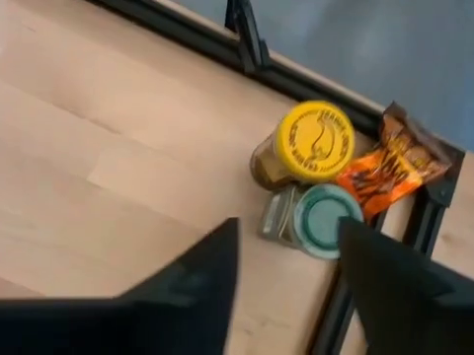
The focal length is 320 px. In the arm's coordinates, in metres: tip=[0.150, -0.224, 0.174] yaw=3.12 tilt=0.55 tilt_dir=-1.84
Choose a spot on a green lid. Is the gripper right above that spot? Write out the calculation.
Green lid: at (328, 203)
Where the gripper would land: (239, 229)
Error right in the picture ≈ 0.047 m
Error up in the picture ≈ 0.016 m
Picture right, in the arm's axes = (cos(yaw), sin(yaw)) = (cos(3.12), sin(3.12)) = (-1.000, 0.022)
Picture up, in the arm's axes = (-sin(yaw), cos(yaw)) = (-0.022, -1.000)
Move = error right × picture right + error up × picture up = 0.047 × (-1.000, 0.022) + 0.016 × (-0.022, -1.000) = (-0.047, -0.015) m
Goal = tip + move = (0.150, -0.224) + (-0.047, -0.015) = (0.103, -0.239) m
Length of the move = √((-0.047)² + (-0.015)²) = 0.049 m
Lined up (within 0.02 m)? 0.049 ≥ 0.02, so no
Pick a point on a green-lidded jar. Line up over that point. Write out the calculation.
Green-lidded jar: at (303, 212)
Where the gripper would land: (239, 229)
Error right in the picture ≈ 0.031 m
Error up in the picture ≈ 0.011 m
Picture right, in the arm's axes = (cos(yaw), sin(yaw)) = (cos(3.12), sin(3.12)) = (-1.000, 0.022)
Picture up, in the arm's axes = (-sin(yaw), cos(yaw)) = (-0.022, -1.000)
Move = error right × picture right + error up × picture up = 0.031 × (-1.000, 0.022) + 0.011 × (-0.022, -1.000) = (-0.031, -0.010) m
Goal = tip + move = (0.150, -0.224) + (-0.031, -0.010) = (0.119, -0.234) m
Length of the move = √((-0.031)² + (-0.010)²) = 0.033 m
Lined up already (within 0.02 m)? 0.033 ≥ 0.02, so no
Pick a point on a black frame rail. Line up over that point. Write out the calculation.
Black frame rail: at (242, 53)
Where the gripper would land: (239, 229)
Error right in the picture ≈ -0.001 m
Error up in the picture ≈ 0.155 m
Picture right, in the arm's axes = (cos(yaw), sin(yaw)) = (cos(3.12), sin(3.12)) = (-1.000, 0.022)
Picture up, in the arm's axes = (-sin(yaw), cos(yaw)) = (-0.022, -1.000)
Move = error right × picture right + error up × picture up = -0.001 × (-1.000, 0.022) + 0.155 × (-0.022, -1.000) = (-0.002, -0.155) m
Goal = tip + move = (0.150, -0.224) + (-0.002, -0.155) = (0.148, -0.379) m
Length of the move = √((-0.002)² + (-0.155)²) = 0.155 m
Lined up already (within 0.02 m)? 0.155 ≥ 0.02, so no
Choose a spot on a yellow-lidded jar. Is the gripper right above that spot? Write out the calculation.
Yellow-lidded jar: at (303, 154)
Where the gripper would land: (239, 229)
Error right in the picture ≈ 0.030 m
Error up in the picture ≈ 0.046 m
Picture right, in the arm's axes = (cos(yaw), sin(yaw)) = (cos(3.12), sin(3.12)) = (-1.000, 0.022)
Picture up, in the arm's axes = (-sin(yaw), cos(yaw)) = (-0.022, -1.000)
Move = error right × picture right + error up × picture up = 0.030 × (-1.000, 0.022) + 0.046 × (-0.022, -1.000) = (-0.031, -0.045) m
Goal = tip + move = (0.150, -0.224) + (-0.031, -0.045) = (0.119, -0.269) m
Length of the move = √((-0.031)² + (-0.045)²) = 0.055 m
Lined up (within 0.02 m)? 0.055 ≥ 0.02, so no
